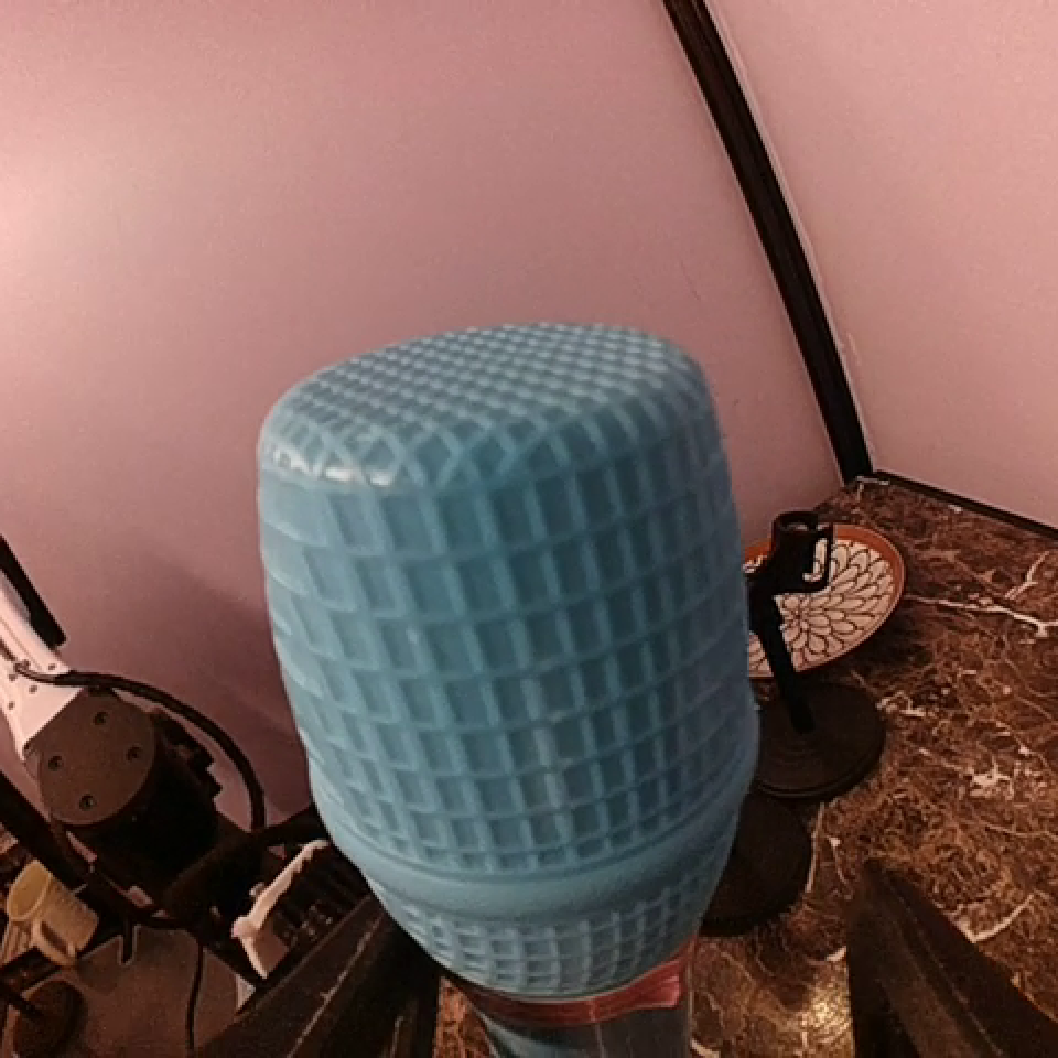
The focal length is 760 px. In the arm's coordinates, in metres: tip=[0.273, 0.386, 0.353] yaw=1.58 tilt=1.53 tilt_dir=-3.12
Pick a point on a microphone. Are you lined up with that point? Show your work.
Microphone: pixel (501, 552)
Where the gripper would land if lowered vertically: (643, 914)
Gap right in the image ≈ 0.015 m, after correcting for the viewing angle (in raw pixels, the point is left of the landing spot)
Gap up in the image ≈ -0.018 m, after correcting for the viewing angle (in raw pixels, the point is above the landing spot)
Image right, in the arm's axes = (cos(yaw), sin(yaw)) = (cos(1.58), sin(1.58)) = (-0.009, 1.000)
Image up, in the arm's axes = (-sin(yaw), cos(yaw)) = (-1.000, -0.009)
Move = gap right × image right + gap up × image up = 0.015 × (-0.009, 1.000) + (-0.018) × (-1.000, -0.009) = (0.018, 0.015) m
Goal = tip + move = (0.273, 0.386) + (0.018, 0.015) = (0.291, 0.401) m
Distance to move = √(0.018² + 0.015²) = 0.023 m
Lined up (within 0.02 m)? 0.023 ≥ 0.02, so no
